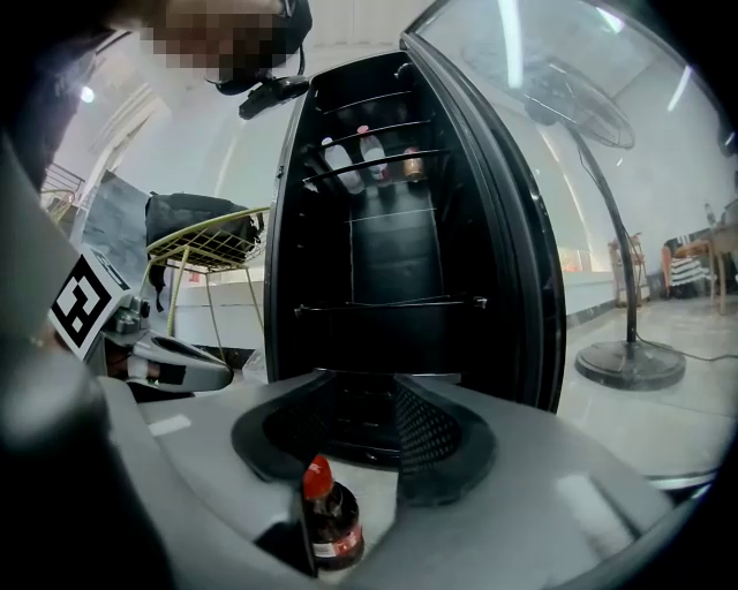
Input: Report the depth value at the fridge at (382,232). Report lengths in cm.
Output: About 55.3 cm
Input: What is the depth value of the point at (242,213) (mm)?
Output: About 370 mm
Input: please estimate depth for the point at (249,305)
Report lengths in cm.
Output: About 69.4 cm
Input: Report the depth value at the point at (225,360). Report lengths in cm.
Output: About 65.6 cm
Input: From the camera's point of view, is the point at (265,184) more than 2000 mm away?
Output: No
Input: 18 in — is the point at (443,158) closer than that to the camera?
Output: Yes
